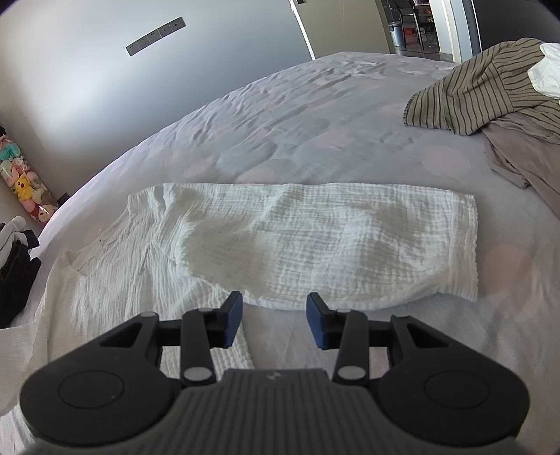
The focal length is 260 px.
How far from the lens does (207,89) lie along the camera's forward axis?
1.607 metres

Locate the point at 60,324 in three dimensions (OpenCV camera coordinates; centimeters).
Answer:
(-37.7, 15.5, 32.1)

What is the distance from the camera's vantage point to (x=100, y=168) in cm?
167.9

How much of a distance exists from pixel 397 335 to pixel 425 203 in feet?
0.723

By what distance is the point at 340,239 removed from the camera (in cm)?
25.3

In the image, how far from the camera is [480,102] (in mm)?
271

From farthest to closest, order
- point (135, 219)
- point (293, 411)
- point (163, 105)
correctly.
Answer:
point (163, 105), point (135, 219), point (293, 411)

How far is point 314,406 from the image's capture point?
45 millimetres

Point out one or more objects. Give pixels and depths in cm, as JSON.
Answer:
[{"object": "striped beige shirt", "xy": [473, 91], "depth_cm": 28.6}, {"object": "white crinkled cotton garment", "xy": [266, 241], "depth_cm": 29.0}]

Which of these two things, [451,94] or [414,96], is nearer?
[451,94]

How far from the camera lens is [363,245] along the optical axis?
23.6 centimetres

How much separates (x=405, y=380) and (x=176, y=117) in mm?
1985

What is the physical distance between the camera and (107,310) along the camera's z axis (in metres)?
0.301

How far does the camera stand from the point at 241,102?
797 millimetres

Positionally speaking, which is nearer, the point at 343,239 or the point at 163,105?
the point at 343,239

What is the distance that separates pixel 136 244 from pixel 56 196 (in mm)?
2126

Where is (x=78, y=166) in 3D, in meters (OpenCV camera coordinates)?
(-1.580, -0.556, 1.599)

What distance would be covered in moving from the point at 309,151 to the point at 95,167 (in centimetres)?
199.0
